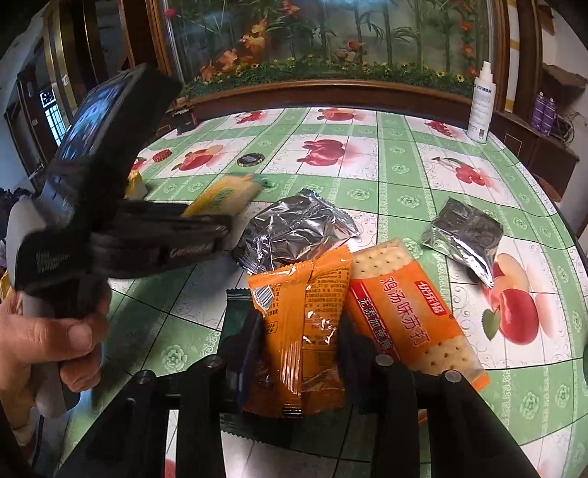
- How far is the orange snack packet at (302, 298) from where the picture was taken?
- The orange snack packet at (302, 298) is at a depth of 114 mm.
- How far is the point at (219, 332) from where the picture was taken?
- The point at (219, 332) is at a depth of 144 mm.
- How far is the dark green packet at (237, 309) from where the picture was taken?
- The dark green packet at (237, 309) is at a depth of 148 mm.
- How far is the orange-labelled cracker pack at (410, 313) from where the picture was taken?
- The orange-labelled cracker pack at (410, 313) is at a depth of 116 mm.
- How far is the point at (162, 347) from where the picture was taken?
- The point at (162, 347) is at a depth of 137 mm.
